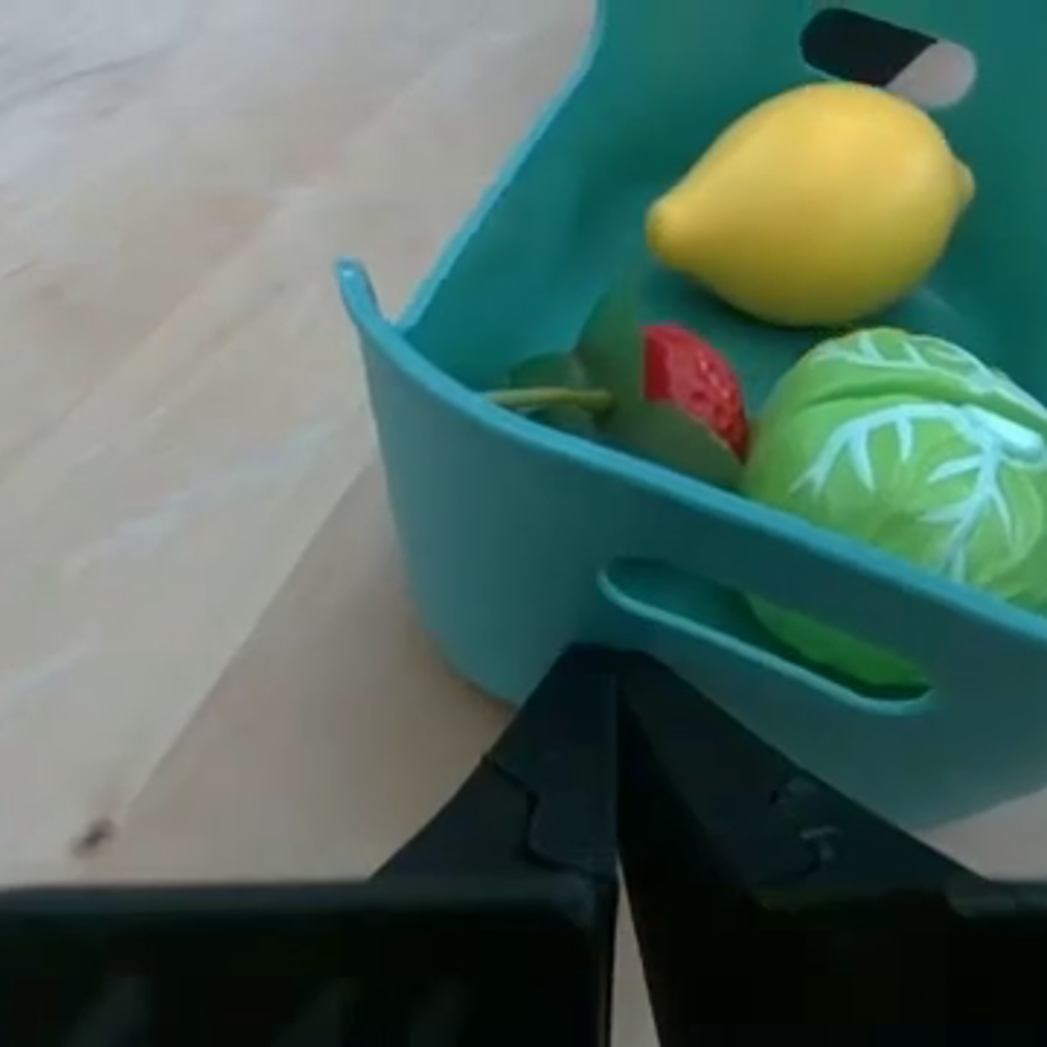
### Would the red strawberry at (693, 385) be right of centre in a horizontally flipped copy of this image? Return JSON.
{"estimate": "no"}

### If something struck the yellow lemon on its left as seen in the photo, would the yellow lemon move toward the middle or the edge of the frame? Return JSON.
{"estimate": "the edge"}

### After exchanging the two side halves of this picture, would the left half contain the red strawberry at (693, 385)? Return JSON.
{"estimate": "yes"}

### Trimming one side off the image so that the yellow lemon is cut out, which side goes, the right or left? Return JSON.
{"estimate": "right"}

